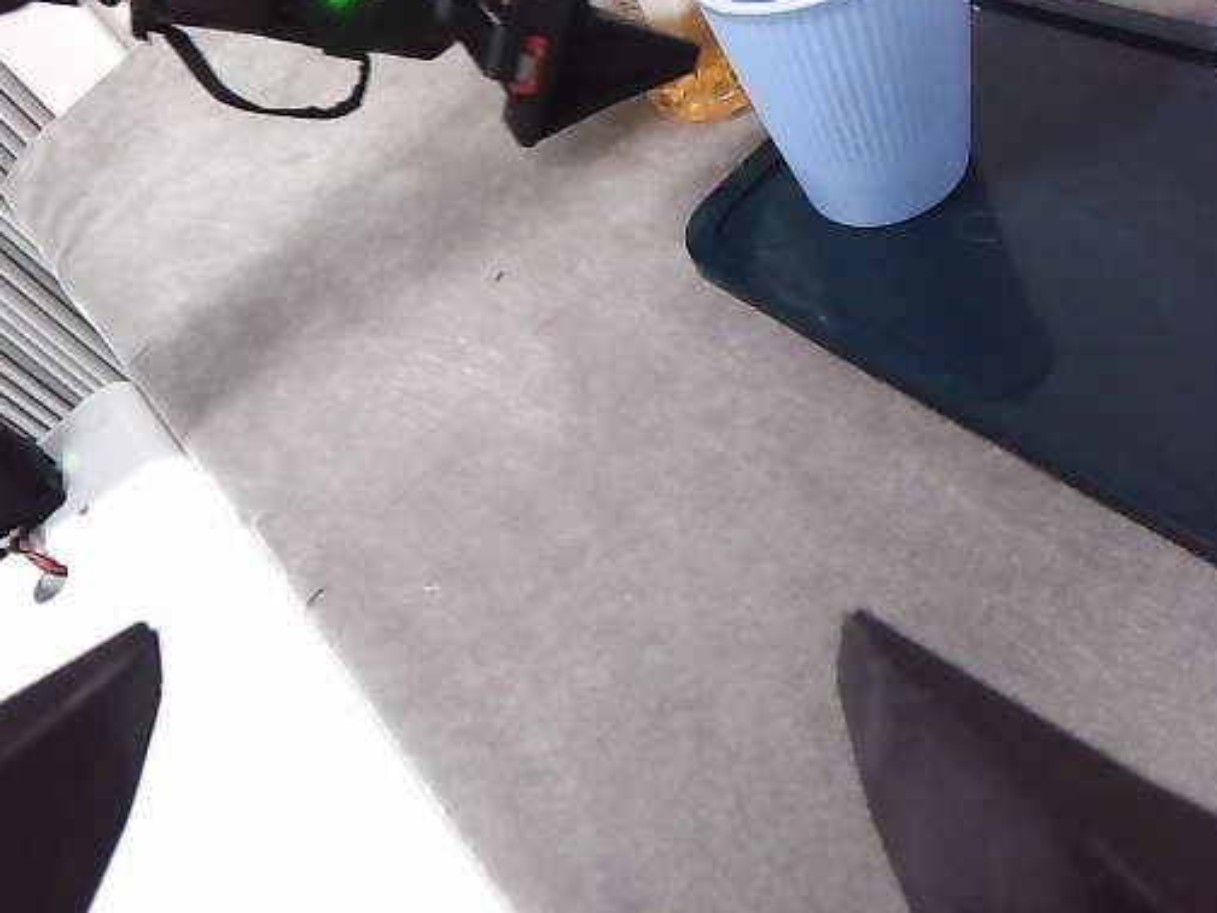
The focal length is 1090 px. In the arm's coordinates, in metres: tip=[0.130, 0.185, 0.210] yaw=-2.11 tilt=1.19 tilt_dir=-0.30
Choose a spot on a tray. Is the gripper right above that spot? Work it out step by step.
Tray: at (1061, 298)
Where the gripper would land: below the image
Gap right in the image ≈ 0.093 m
Gap up in the image ≈ 0.185 m
Image right, in the arm's axes = (cos(yaw), sin(yaw)) = (cos(-2.11), sin(-2.11)) = (-0.513, -0.858)
Image up, in the arm's axes = (-sin(yaw), cos(yaw)) = (0.858, -0.513)
Move = gap right × image right + gap up × image up = 0.093 × (-0.513, -0.858) + 0.185 × (0.858, -0.513) = (0.111, -0.175) m
Target = tip + move = (0.130, 0.185) + (0.111, -0.175) = (0.241, 0.010) m
Distance to move = √(0.111² + (-0.175)²) = 0.207 m
Lined up (within 0.02 m)? 0.207 ≥ 0.02, so no
